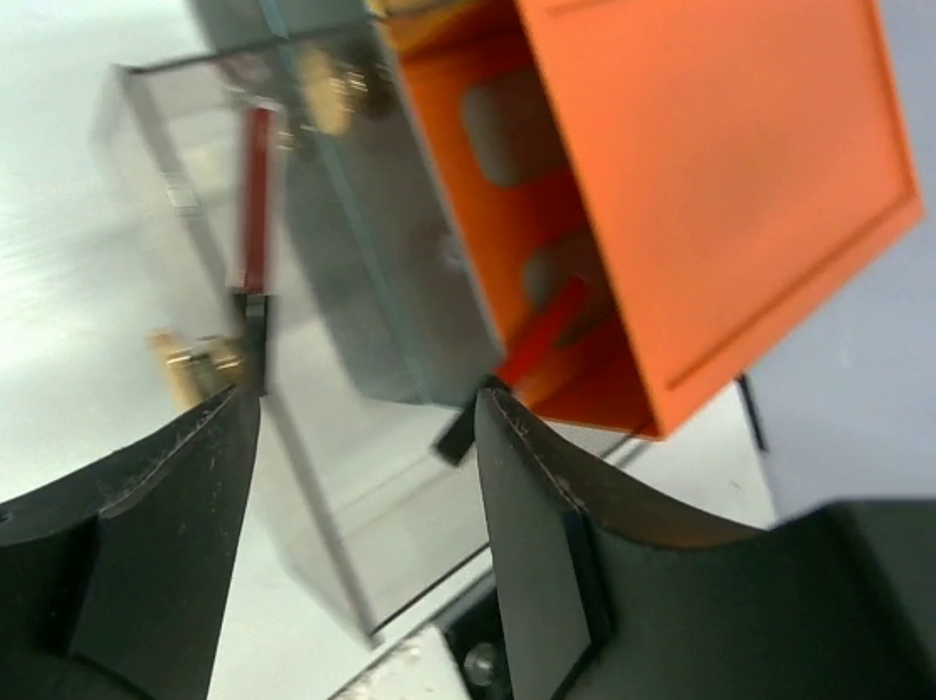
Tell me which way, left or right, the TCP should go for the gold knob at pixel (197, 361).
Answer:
left
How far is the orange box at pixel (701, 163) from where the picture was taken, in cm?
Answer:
24.5
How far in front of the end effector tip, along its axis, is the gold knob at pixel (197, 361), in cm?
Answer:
2.3
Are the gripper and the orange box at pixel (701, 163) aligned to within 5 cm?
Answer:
No
